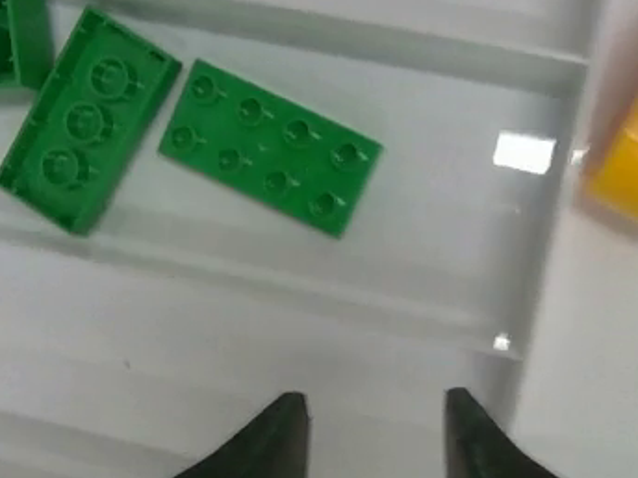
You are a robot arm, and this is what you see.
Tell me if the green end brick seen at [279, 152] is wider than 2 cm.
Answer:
yes
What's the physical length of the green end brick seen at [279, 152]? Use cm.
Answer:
roughly 6.3 cm
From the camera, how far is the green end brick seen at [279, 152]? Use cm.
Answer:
roughly 22.2 cm
